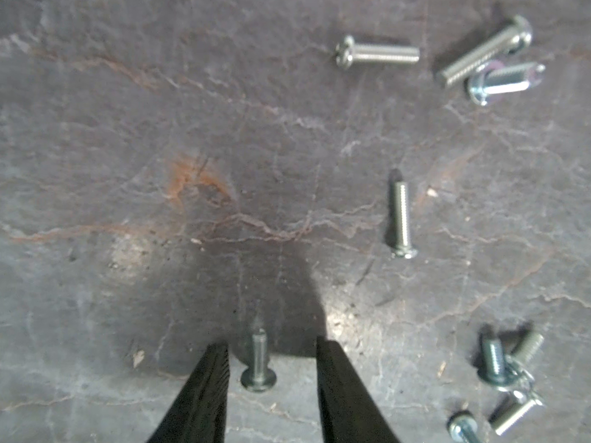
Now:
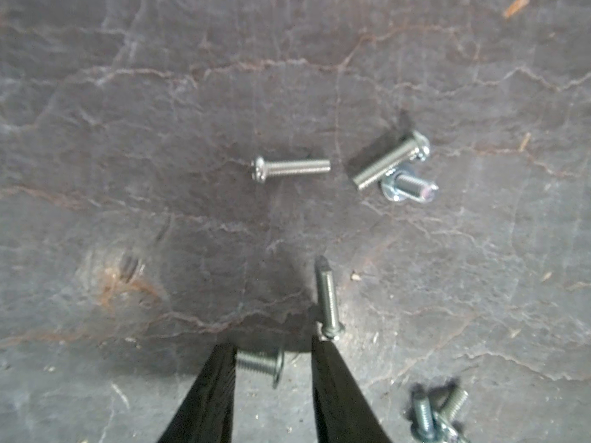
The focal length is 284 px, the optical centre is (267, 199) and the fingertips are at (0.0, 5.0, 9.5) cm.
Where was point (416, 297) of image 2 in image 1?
[494, 222]
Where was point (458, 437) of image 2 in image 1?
[529, 388]
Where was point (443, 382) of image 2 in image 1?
[514, 325]
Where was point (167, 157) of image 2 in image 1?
[249, 38]
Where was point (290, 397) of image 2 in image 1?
[354, 325]
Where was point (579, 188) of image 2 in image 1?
out of view
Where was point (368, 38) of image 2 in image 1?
out of view
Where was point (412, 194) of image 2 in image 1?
[513, 82]
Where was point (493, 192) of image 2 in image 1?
[586, 106]
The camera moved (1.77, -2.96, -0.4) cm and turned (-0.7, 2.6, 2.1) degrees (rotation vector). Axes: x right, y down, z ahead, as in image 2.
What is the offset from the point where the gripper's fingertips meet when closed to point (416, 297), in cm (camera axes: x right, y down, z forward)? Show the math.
In image 1: (494, 222)
Lens distortion: small
Corrected for the turn = (494, 222) rotated by (0.7, -2.6, -2.1) degrees = (474, 210)
Disparity in y = 210 − 297 = -87 px
Pixels from centre = 210 − 199 = 11 px
Depth = (focal length × move down − pixels from centre × move ahead) / disparity = (284 × (-2.96) − 11 × (-0.4)) / (-87) = (-840.64 − (-4.4)) / (-87) = -836.24 / (-87) = 9.6 cm
Right of the camera ≈ 5.1 cm
Down from the camera ≈ 3.1 cm
From the fingertips = (right, down, depth) − fingertips = (5.1, 3.1, 9.6) − (0.0, 5.0, 9.5) = (5.1, -1.9, 0.1) cm
Is that point where the fingertips would close? no
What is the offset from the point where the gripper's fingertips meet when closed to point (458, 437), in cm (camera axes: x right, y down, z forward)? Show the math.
In image 1: (529, 388)
Lens distortion: small
Corrected for the turn = (529, 388) rotated by (0.7, -2.6, -2.1) degrees = (510, 367)
Disparity in y = 367 − 437 = -70 px
Pixels from centre = 367 − 199 = 168 px
Depth = (focal length × move down − pixels from centre × move ahead) / disparity = (284 × (-2.96) − 168 × (-0.4)) / (-70) = (-840.64 − (-67.2)) / (-70) = -773.44 / (-70) = 11.0 cm
Right of the camera ≈ 7.4 cm
Down from the camera ≈ 8.6 cm
From the fingertips = (right, down, depth) − fingertips = (7.4, 8.6, 11.0) − (0.0, 5.0, 9.5) = (7.4, 3.6, 1.5) cm
Is that point where the fingertips would close? no
